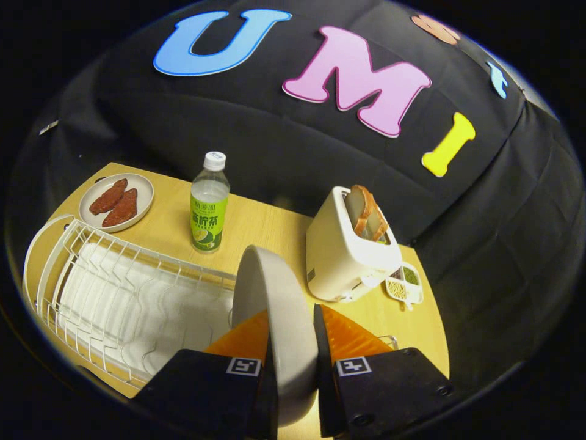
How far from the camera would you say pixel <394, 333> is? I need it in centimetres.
33.0
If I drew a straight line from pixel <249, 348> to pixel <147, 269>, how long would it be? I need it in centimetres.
28.1
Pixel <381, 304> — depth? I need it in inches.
15.2
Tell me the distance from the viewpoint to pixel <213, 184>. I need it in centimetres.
25.7
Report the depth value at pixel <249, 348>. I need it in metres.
0.078
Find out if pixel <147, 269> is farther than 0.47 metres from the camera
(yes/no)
no
